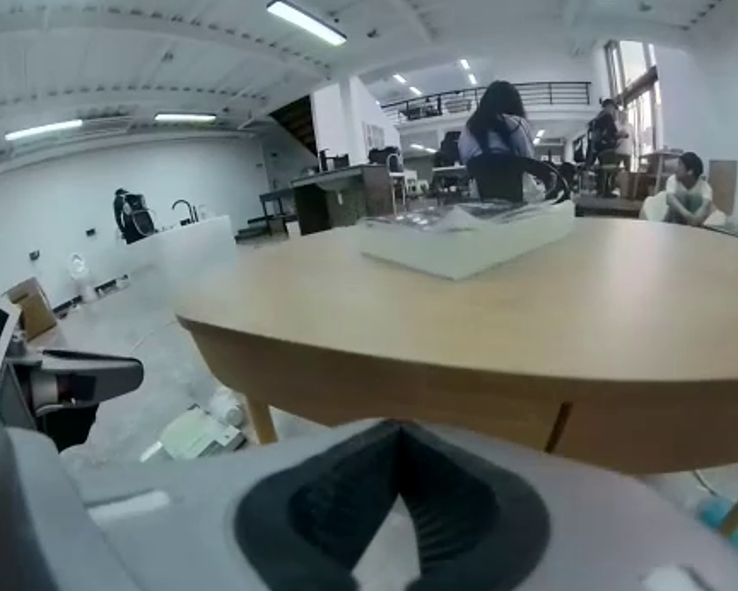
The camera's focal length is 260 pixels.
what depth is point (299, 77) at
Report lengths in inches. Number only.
149.0
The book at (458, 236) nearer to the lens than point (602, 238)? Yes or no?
yes
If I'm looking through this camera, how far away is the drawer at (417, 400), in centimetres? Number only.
13.5
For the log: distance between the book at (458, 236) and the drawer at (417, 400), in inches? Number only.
5.0
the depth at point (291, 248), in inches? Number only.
18.7
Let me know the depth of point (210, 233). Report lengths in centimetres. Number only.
216.4
